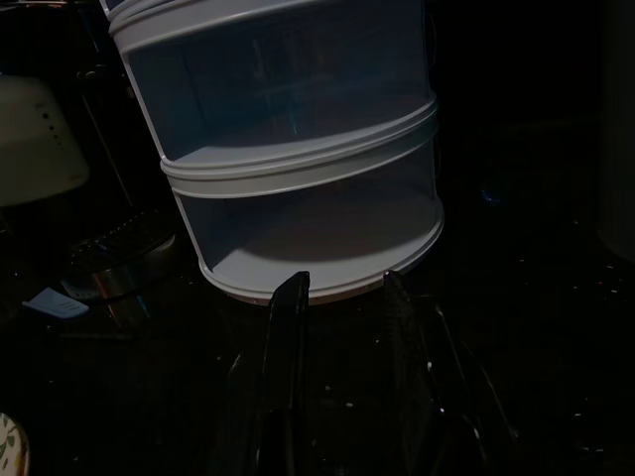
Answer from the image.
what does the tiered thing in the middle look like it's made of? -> Plastic, probably
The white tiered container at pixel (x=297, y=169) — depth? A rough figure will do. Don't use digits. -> twenty-five centimetres
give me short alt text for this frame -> White tiered container on a dark speckled counter
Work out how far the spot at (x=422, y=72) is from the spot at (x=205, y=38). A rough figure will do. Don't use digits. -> sixteen centimetres
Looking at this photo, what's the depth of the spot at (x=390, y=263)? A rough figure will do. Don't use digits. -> twenty-nine centimetres
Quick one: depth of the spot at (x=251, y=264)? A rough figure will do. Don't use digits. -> thirty-four centimetres
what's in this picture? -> A dim view of a white tiered container with clear or open fronts on a dark, shiny speckled surface, with dark gripper fingers in front and a pale appliance-like object at the left.
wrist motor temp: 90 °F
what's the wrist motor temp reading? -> The wrist motor temperature is 90 °F.
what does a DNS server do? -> It translates domain names into IP addresses so computers can find each other on a network.
